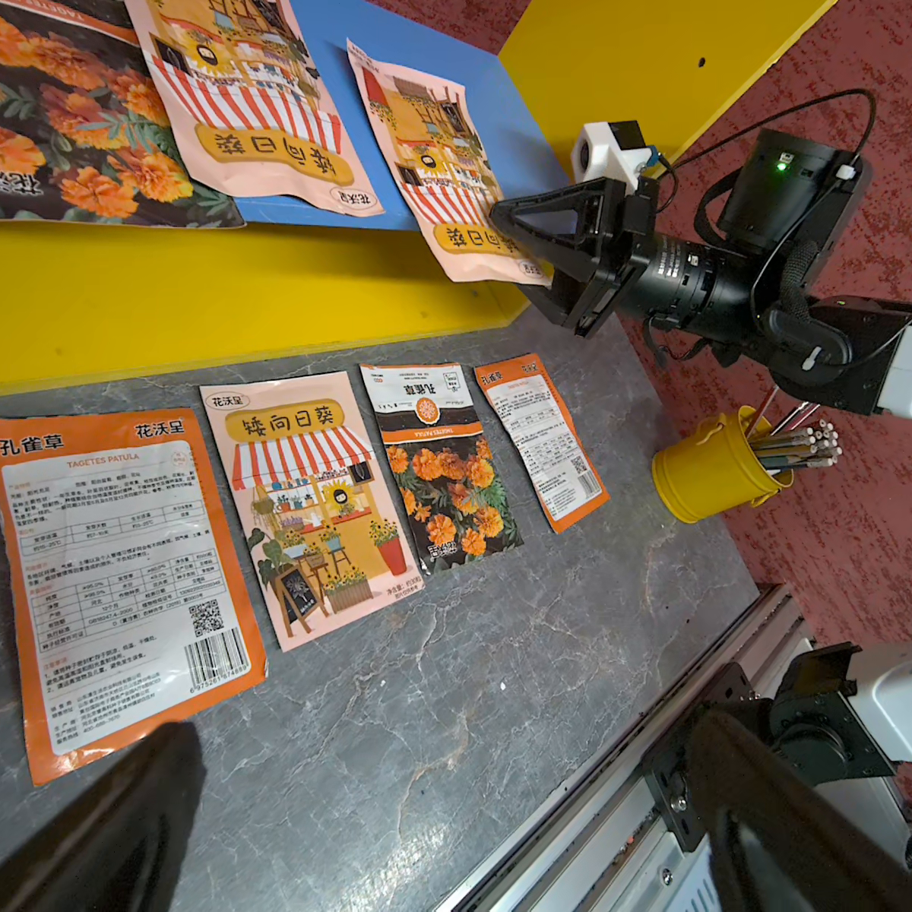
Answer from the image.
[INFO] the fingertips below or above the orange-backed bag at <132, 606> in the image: below
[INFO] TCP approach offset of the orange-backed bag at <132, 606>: 14.9 centimetres
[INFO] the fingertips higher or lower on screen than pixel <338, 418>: lower
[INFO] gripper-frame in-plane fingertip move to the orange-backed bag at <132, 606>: left 16.7 centimetres, down 10.5 centimetres
